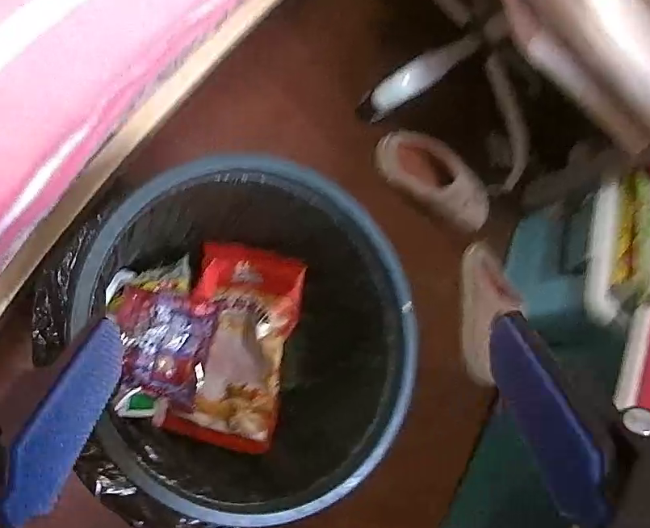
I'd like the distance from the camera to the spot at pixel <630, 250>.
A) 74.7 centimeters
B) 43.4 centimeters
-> A)
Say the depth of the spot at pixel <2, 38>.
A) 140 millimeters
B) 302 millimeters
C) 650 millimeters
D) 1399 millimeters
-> A)
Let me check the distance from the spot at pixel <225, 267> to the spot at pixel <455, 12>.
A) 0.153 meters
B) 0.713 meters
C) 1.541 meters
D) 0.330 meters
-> B)
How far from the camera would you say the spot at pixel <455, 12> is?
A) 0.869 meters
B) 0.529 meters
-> A)
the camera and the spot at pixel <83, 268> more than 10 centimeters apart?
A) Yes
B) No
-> A)
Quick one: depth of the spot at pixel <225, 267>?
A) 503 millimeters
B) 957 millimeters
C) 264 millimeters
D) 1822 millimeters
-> A)
